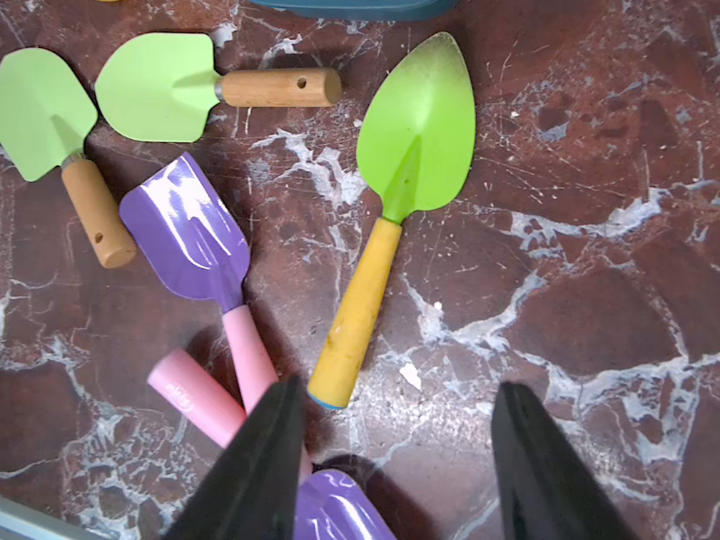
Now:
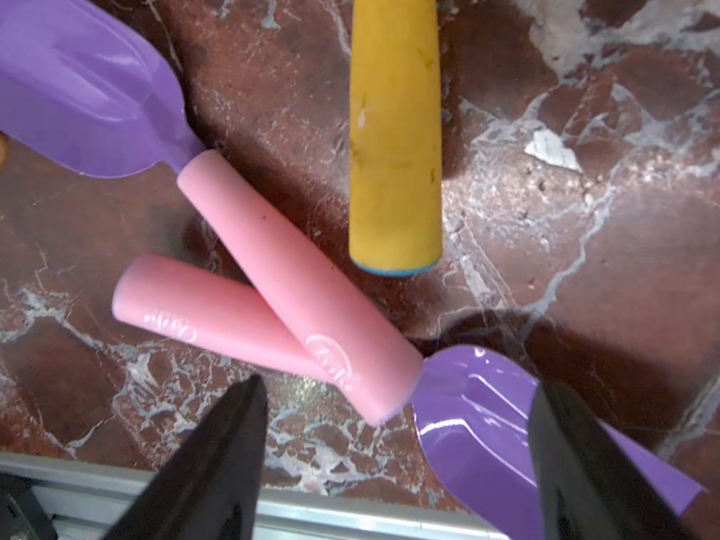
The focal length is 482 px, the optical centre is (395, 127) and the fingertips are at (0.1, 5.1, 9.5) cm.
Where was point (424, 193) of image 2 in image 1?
[351, 373]
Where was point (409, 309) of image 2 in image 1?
[311, 439]
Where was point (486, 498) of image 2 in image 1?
out of view
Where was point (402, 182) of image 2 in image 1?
[344, 364]
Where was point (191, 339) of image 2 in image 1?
[188, 412]
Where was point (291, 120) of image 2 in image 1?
[294, 308]
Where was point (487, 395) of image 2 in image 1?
[336, 511]
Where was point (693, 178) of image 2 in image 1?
[466, 414]
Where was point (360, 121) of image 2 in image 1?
[337, 329]
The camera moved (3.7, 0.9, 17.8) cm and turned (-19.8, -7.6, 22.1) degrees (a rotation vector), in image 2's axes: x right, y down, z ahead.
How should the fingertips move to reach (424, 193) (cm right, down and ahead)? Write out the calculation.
Match in image 1: (351, 373)
Lens distortion: small, but non-square pixels can throw off triangulation
Depth ≈ 12.2 cm
Right of the camera ≈ 0.7 cm
Down from the camera ≈ 1.5 cm
From the fingertips = (right, down, depth) - fingertips = (0.7, 1.5, 12.2) - (0.1, 5.1, 9.5) = (0.6, -3.6, 2.7) cm
If I closed now, would that point be between the fingertips? no
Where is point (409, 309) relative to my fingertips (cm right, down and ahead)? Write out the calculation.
Match in image 1: (311, 439)
Lens distortion: small, but non-square pixels can throw off triangulation
Depth ≈ 17.8 cm
Right of the camera ≈ 0.5 cm
Down from the camera ≈ 6.2 cm
From the fingertips = (right, down, depth) - fingertips = (0.5, 6.2, 17.8) - (0.1, 5.1, 9.5) = (0.4, 1.1, 8.3) cm
If I closed now, would that point be between the fingertips? no
